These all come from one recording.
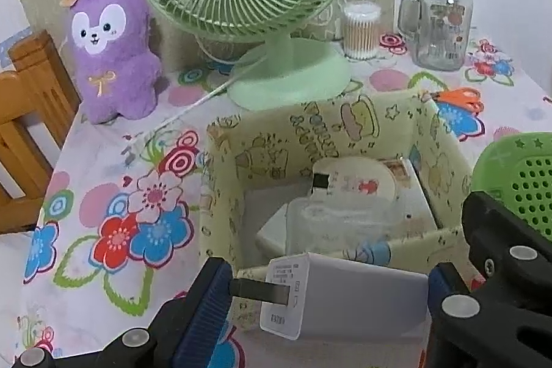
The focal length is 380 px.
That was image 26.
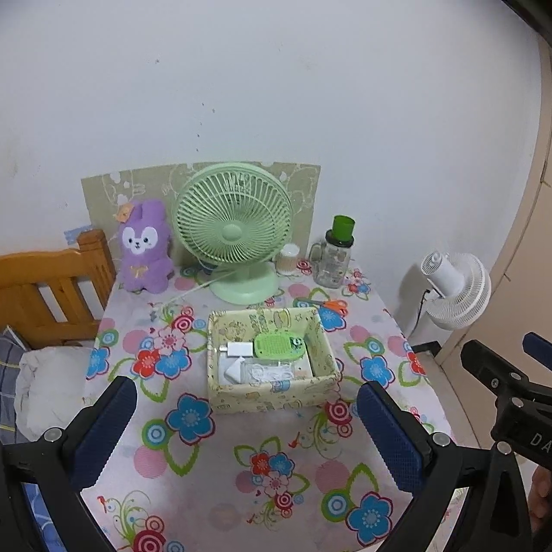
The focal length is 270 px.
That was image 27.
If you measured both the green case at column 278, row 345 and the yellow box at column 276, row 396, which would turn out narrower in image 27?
the green case
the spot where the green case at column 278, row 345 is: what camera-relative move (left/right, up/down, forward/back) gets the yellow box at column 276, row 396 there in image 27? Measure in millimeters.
13 mm to the right, 66 mm up and 85 mm forward
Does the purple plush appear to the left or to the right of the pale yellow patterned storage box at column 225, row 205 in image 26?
left
